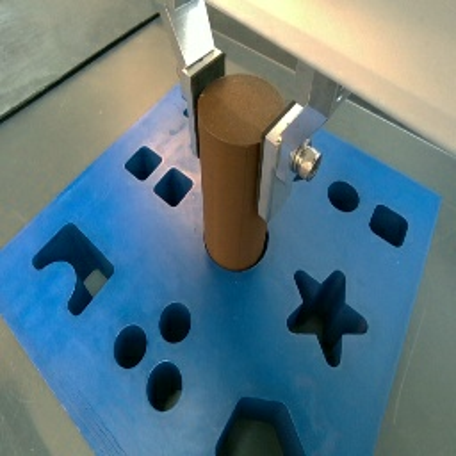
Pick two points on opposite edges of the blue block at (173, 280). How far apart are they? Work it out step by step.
True size: about 24.6 cm
Endpoints: (16, 238), (401, 343)
Size in the image = sqrt((401 - 16)^2 + (343 - 238)^2) = 399 px
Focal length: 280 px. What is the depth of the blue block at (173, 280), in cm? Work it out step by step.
Distance from the camera = focal length * true size / size in the image = 280 * 24.6 / 399 = 17.3 cm
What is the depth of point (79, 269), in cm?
21.7
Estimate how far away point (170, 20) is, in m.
0.117
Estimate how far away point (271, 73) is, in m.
0.363
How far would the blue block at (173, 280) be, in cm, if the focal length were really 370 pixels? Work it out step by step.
Distance from the camera = focal length * true size / size in the image = 370 * 24.6 / 399 = 22.8 cm
